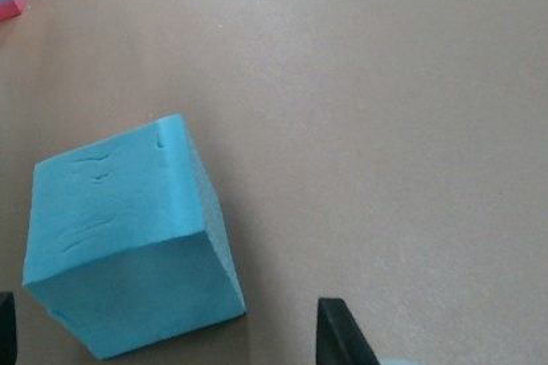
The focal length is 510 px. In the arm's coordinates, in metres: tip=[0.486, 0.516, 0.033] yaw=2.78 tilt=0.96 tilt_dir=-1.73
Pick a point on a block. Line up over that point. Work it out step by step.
Block: at (129, 263)
Where the gripper would land: (207, 358)
Offset right in the image: about -0.012 m
Offset up in the image: about 0.012 m
Image right, in the arm's axes = (cos(yaw), sin(yaw)) = (cos(2.78), sin(2.78)) = (-0.935, 0.354)
Image up, in the arm's axes = (-sin(yaw), cos(yaw)) = (-0.354, -0.935)
Move = offset right * image right + offset up * image up = -0.012 * (-0.935, 0.354) + 0.012 * (-0.354, -0.935) = (0.007, -0.015) m
Goal = tip + move = (0.486, 0.516) + (0.007, -0.015) = (0.493, 0.501) m
Length of the move = sqrt(0.007^2 + (-0.015)^2) = 0.017 m
Lined up before the move (within 0.02 m)? 0.017 < 0.02, so yes
